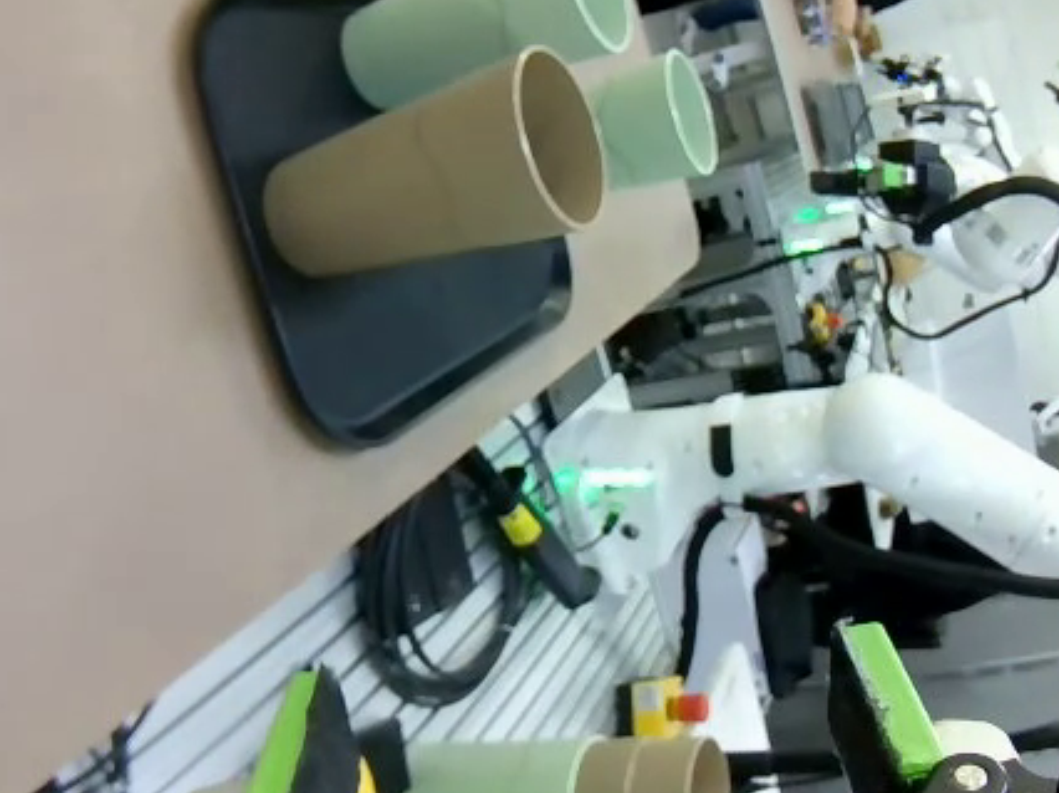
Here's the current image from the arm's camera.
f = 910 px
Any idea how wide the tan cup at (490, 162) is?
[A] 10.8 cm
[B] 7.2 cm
[B]
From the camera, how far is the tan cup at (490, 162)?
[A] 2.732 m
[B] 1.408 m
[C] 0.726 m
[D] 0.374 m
[D]
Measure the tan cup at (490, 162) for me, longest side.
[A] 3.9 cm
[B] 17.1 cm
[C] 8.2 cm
[B]
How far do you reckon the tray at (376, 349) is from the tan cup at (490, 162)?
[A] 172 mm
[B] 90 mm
[A]
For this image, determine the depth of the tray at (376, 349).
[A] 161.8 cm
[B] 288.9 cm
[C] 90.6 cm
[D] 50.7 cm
[D]
